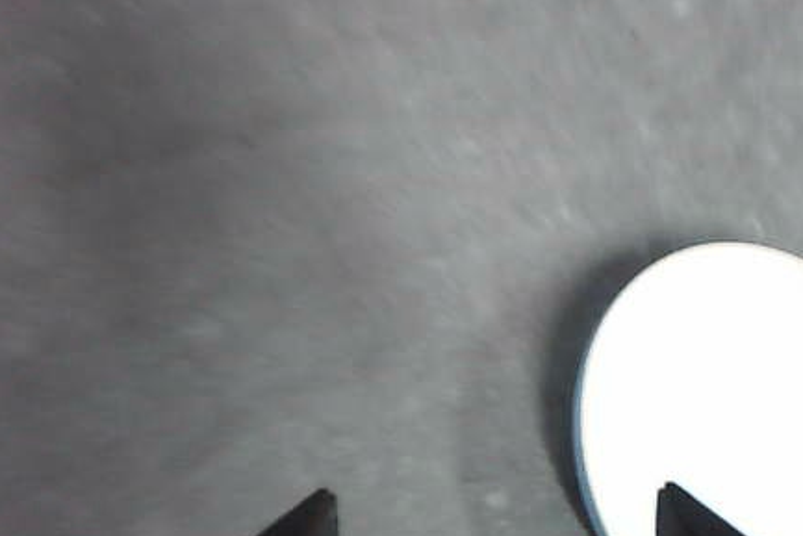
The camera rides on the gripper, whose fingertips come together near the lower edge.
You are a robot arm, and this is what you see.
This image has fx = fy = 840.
range to the white plate at pixel (742, 381) from gripper tips ... 330 mm
